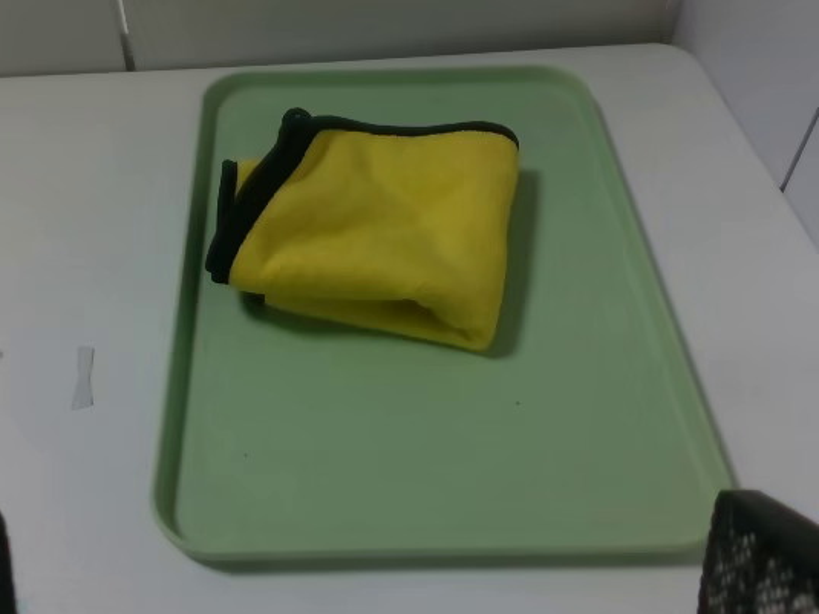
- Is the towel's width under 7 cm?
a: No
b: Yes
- a
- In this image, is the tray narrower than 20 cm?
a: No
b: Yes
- a
